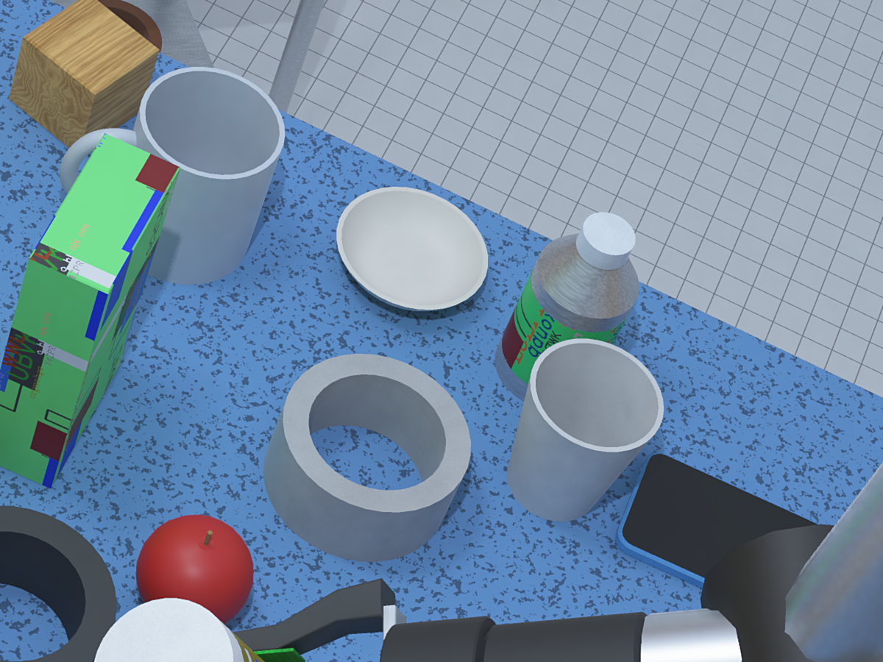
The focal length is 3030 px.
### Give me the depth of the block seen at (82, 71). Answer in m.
approximately 1.71 m

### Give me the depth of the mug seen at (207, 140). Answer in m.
approximately 1.73 m

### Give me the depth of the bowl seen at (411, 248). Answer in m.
approximately 1.77 m

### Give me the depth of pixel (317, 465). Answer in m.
approximately 1.60 m

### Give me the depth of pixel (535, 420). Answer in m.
approximately 1.62 m

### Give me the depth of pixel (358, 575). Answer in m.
approximately 1.62 m

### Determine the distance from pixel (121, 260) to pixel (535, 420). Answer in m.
approximately 0.26 m

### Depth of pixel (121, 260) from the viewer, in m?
approximately 1.49 m

